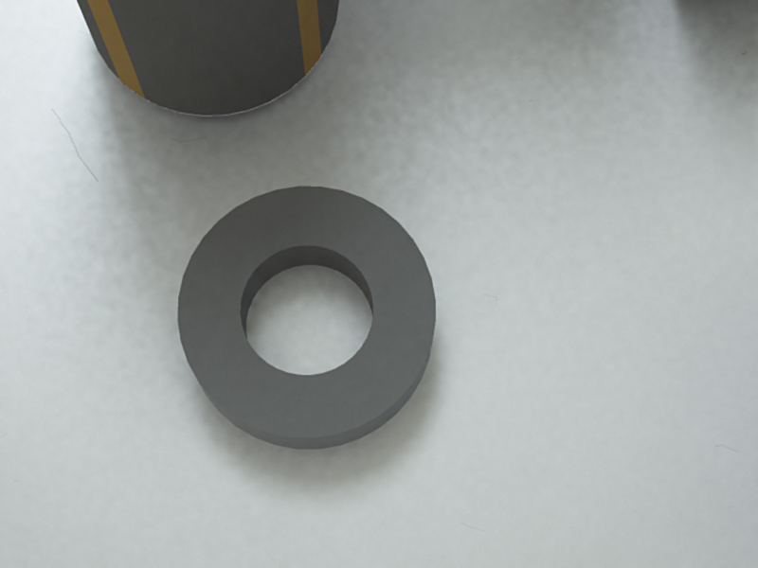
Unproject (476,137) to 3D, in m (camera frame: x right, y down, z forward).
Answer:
(0.025, -0.038, 0.440)

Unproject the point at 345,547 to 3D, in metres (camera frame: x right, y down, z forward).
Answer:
(-0.008, 0.064, 0.414)

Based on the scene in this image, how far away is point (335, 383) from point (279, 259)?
36 millimetres

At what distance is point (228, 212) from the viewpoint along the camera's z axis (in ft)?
1.361

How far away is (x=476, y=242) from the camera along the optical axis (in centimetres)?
43.3

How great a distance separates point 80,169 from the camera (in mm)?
437

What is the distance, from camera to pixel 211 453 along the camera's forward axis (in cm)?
42.0

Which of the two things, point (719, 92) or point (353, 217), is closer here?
point (353, 217)

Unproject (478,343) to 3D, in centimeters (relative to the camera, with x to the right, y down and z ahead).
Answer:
(2.5, 1.5, 42.7)

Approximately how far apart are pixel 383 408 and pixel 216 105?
0.089 meters

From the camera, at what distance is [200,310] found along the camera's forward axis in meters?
0.409

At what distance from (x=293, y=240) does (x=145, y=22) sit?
66 millimetres

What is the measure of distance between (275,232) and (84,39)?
8.0cm

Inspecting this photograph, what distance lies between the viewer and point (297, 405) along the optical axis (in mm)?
403

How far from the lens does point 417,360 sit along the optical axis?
1.333ft

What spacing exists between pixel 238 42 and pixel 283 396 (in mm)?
84

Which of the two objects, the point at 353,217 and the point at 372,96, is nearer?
the point at 353,217

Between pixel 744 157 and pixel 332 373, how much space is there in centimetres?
12.3

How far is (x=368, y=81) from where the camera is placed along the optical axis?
17.45 inches

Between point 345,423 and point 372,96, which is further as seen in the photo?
point 372,96

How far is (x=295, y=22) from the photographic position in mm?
402
